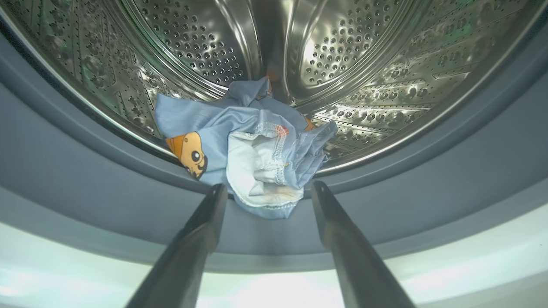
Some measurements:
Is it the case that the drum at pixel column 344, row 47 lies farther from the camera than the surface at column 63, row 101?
yep

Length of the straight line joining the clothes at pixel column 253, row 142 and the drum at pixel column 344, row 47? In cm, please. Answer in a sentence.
As the crow flies, the clothes at pixel column 253, row 142 to the drum at pixel column 344, row 47 is 30.1 cm.

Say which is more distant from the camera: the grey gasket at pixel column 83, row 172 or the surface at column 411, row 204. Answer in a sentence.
Depth comparison of the grey gasket at pixel column 83, row 172 and the surface at column 411, row 204: the farther is the surface at column 411, row 204.

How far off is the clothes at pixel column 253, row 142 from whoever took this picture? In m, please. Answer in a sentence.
The clothes at pixel column 253, row 142 has a depth from the camera of 0.156 m.

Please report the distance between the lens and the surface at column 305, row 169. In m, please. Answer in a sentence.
The estimated depth of the surface at column 305, row 169 from the camera is 0.162 m.

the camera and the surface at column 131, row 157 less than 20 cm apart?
yep

